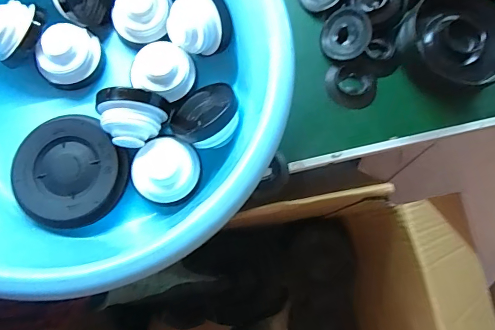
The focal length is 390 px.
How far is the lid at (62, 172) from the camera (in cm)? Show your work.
Edge pixels: (10, 172), (129, 172)
Actual size ~ 12.9 cm
Size in pixels = 129 - 10 = 119 px
Depth = focal length * actual size / size in pixels = 390 * 12.9 / 119 = 42.3 cm
